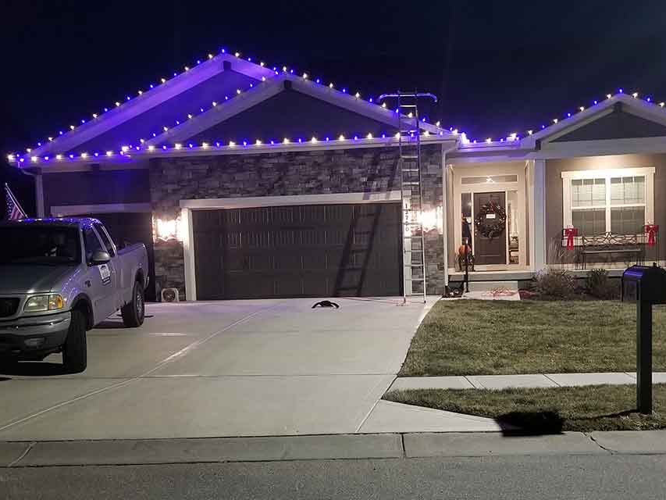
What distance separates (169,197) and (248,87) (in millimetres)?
4253

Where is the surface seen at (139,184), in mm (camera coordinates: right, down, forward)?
(-4954, -1671, 14755)

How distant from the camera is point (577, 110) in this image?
13573 millimetres

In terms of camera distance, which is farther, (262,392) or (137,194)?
(137,194)

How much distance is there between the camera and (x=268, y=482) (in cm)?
453

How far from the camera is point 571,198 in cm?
1478

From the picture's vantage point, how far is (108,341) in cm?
982

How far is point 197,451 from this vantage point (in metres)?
5.22

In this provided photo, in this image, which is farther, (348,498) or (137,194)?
(137,194)

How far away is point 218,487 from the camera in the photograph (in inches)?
176

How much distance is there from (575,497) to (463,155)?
444 inches

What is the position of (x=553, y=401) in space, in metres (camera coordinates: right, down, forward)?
(2.33, 1.59, 5.94)

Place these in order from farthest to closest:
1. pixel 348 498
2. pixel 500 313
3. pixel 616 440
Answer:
1. pixel 500 313
2. pixel 616 440
3. pixel 348 498

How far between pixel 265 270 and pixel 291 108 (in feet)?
13.1

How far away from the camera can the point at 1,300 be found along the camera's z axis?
7.04 metres

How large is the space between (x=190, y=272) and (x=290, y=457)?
9.69 meters

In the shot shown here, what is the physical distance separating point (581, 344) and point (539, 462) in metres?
4.30

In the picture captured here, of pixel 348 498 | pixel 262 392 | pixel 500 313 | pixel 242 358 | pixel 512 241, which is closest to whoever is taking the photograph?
pixel 348 498

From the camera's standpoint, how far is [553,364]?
293 inches

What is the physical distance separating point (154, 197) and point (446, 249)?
7.32 meters

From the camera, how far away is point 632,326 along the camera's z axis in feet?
30.8

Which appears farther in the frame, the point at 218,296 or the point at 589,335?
the point at 218,296

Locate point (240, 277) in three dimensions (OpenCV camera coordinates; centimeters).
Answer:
(-226, 68, 1409)
